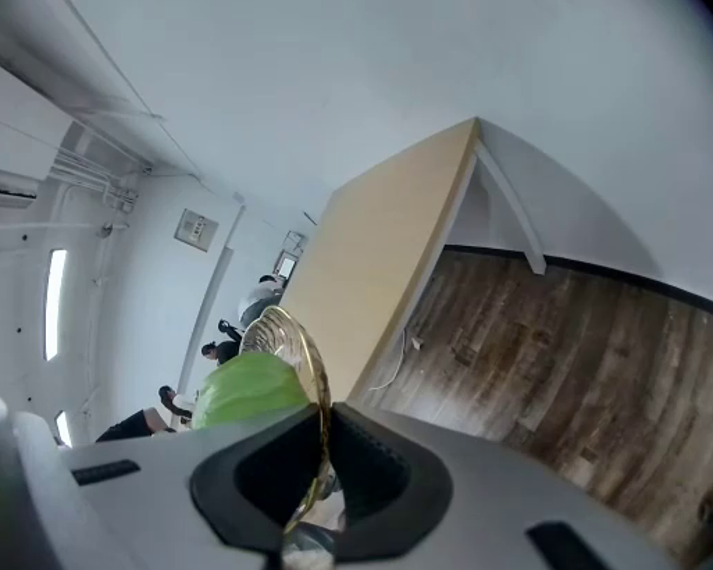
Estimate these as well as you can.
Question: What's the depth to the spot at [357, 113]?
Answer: 0.61m

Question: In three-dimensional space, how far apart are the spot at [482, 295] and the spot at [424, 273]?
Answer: 0.77m

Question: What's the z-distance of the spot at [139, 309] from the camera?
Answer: 2.23m

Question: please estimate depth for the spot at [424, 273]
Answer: 0.41m

